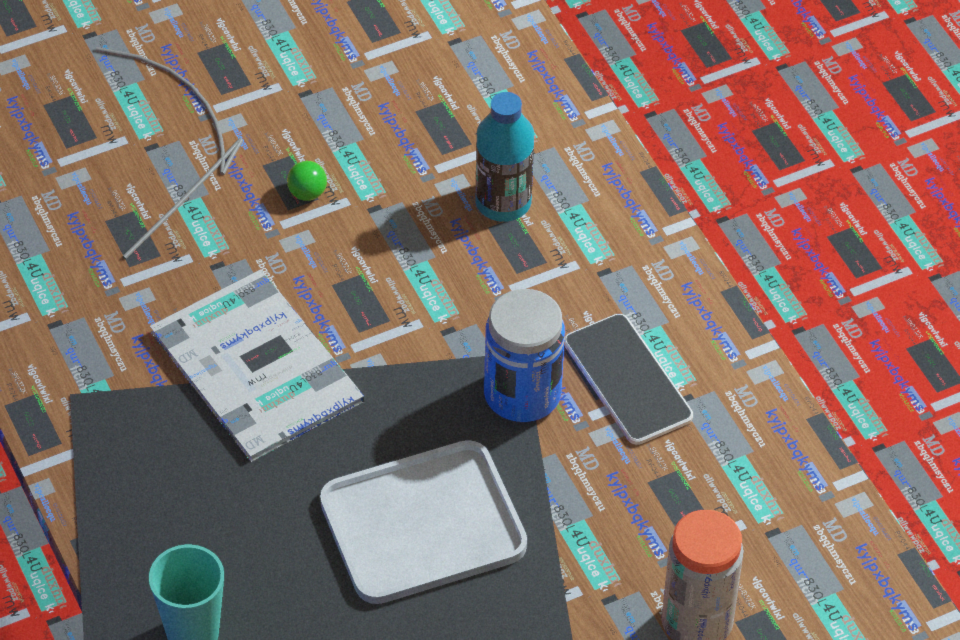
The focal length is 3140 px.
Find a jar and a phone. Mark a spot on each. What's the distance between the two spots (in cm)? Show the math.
Jar: at (702, 577), depth ≈ 272.4 cm
Phone: at (628, 379), depth ≈ 299.4 cm
Gap in the image plane ≈ 17.5 cm
Depth gap = 299.4 - 272.4 = 27.0 cm
Total distance = sqrt(gap in the image plane^2 + depth gap^2) = sqrt(17.5^2 + 27.0^2) = 32.2 cm
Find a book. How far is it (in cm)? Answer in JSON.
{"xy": [256, 365], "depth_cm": 299.4}
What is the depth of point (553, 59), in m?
3.256
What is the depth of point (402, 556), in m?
2.871
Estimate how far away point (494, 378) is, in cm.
292.9
